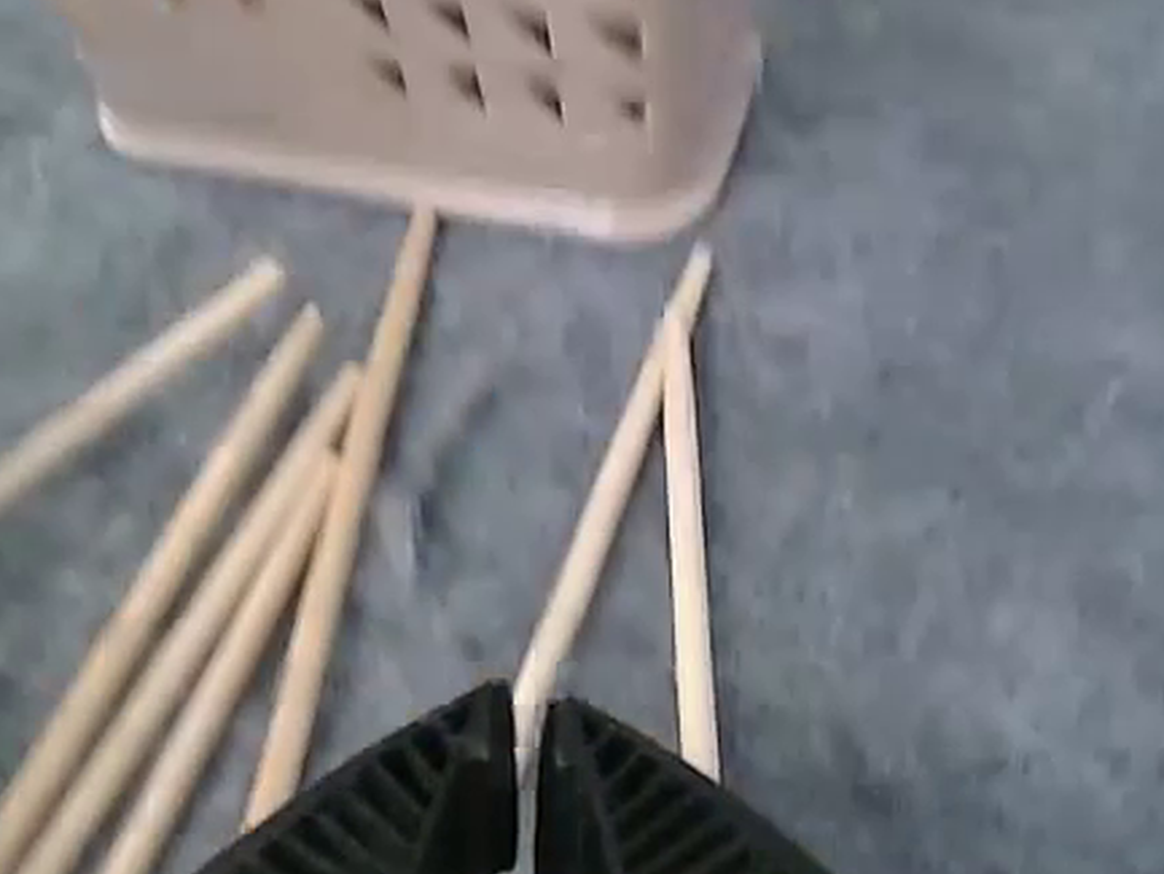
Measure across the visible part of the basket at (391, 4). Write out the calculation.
Real size ≈ 14.0 cm
Edges: (81, 43), (754, 43)
Size in the image = 754 - 81 = 673 px
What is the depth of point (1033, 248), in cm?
23.8
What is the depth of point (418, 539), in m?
0.217
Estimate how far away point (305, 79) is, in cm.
24.4
